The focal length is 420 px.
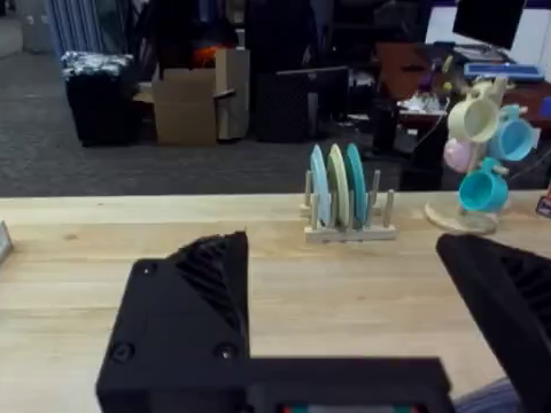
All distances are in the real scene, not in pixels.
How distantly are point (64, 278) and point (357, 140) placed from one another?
10.220 ft

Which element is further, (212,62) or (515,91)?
(212,62)

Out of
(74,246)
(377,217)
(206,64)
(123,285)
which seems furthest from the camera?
(206,64)

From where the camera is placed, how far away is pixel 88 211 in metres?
0.650

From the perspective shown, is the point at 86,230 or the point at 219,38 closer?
the point at 86,230

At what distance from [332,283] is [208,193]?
215.4cm

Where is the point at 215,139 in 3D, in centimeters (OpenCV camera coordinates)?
(-47.6, -52.8, 327.0)

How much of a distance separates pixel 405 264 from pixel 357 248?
65 mm

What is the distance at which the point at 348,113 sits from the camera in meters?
3.663

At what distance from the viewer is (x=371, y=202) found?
0.613 m

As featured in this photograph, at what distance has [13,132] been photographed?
11.574ft

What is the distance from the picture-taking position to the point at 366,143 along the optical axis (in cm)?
333.8

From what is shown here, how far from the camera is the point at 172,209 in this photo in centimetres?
66.2

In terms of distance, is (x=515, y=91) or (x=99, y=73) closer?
(x=515, y=91)

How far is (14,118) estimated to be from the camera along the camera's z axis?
3.839m

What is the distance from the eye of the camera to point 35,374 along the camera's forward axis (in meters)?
0.384

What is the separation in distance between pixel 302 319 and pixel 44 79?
231.21 inches

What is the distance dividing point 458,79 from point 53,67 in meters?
5.912

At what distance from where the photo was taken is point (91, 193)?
8.455ft

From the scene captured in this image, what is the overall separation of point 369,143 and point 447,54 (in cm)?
100.5

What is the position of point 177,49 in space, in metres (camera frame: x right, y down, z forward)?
(-0.885, -1.410, 3.730)

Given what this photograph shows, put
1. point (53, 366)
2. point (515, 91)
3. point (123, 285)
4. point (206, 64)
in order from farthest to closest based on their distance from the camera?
point (206, 64) > point (515, 91) > point (123, 285) > point (53, 366)

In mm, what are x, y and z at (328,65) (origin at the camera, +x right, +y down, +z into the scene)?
(442, -1174, 3540)
